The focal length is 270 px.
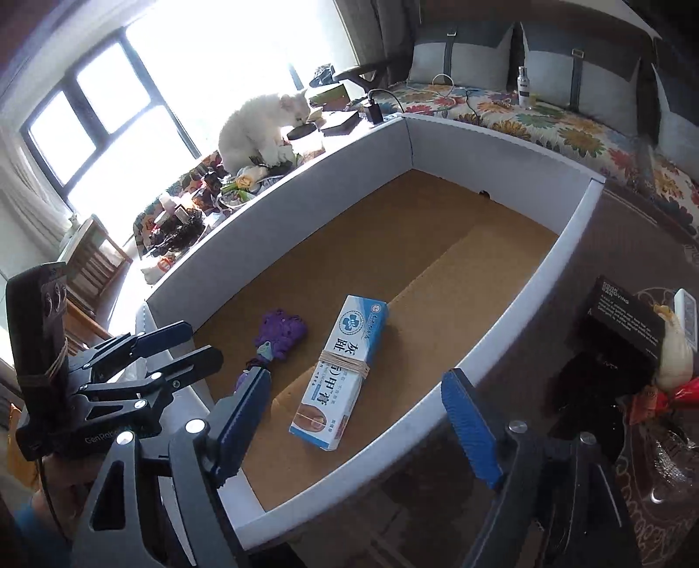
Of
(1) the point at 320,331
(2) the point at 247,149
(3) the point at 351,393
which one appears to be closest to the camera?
(3) the point at 351,393

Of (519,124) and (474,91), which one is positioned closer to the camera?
(519,124)

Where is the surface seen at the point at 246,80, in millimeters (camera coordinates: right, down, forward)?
(-1133, -2308, 1952)

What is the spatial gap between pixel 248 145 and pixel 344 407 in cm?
77.9

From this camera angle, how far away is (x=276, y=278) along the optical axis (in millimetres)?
355

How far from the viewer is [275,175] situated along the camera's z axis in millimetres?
625

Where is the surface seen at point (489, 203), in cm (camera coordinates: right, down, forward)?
(18.8, -13.4, 32.5)

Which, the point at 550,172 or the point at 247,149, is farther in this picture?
the point at 247,149

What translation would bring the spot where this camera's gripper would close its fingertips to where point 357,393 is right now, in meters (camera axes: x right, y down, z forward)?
(0.002, 0.042, 0.089)

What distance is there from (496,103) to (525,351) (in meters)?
1.075

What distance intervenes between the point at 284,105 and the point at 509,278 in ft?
2.298

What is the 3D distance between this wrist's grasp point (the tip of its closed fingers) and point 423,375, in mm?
123

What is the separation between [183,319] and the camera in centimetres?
32.2

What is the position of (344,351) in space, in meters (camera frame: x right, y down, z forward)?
(-0.009, 0.046, 0.236)

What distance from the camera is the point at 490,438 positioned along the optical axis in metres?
0.068

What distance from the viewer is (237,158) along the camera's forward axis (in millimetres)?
683

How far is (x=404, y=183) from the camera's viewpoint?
1.309ft

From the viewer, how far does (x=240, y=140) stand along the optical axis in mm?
645

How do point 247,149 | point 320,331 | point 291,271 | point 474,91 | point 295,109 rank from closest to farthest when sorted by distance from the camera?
point 320,331, point 291,271, point 295,109, point 247,149, point 474,91

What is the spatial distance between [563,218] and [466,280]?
0.157 metres

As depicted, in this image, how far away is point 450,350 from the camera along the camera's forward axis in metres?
0.235

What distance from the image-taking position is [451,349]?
0.235 m

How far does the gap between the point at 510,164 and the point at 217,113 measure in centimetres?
297.7

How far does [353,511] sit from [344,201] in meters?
0.378

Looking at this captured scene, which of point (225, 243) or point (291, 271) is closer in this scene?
point (225, 243)

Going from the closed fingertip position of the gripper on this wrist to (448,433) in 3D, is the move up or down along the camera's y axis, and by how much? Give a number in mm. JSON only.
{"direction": "down", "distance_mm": 31}

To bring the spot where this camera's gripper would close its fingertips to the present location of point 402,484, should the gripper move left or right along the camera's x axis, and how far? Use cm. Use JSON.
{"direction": "right", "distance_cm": 2.5}
